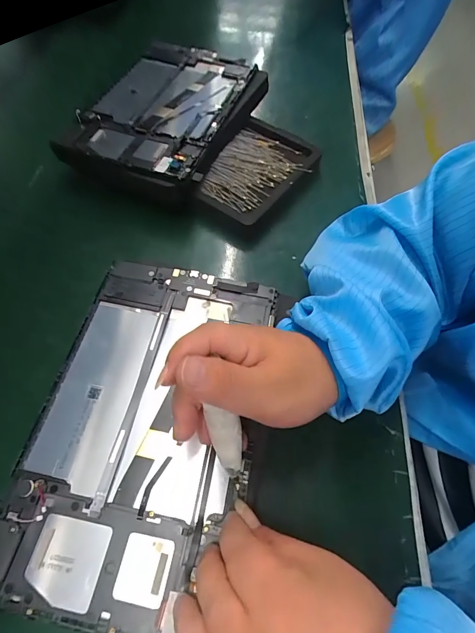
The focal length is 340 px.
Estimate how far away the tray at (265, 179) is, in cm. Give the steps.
Endpoints: (290, 133), (223, 214)
Actual size ≈ 11.9 cm
Size in pixels = √((290 - 223)² + (214 - 133)²) = 105 px
Distance from the camera = focal length · actual size / size in pixels = 340 · 11.9 / 105 = 38.5 cm
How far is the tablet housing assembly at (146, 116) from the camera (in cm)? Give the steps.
Endpoints: (51, 147), (266, 75)
Actual size ≈ 26.4 cm
Size in pixels = √((266 - 51)² + (147 - 75)²) = 227 px
Distance from the camera = focal length · actual size / size in pixels = 340 · 26.4 / 227 = 39.5 cm
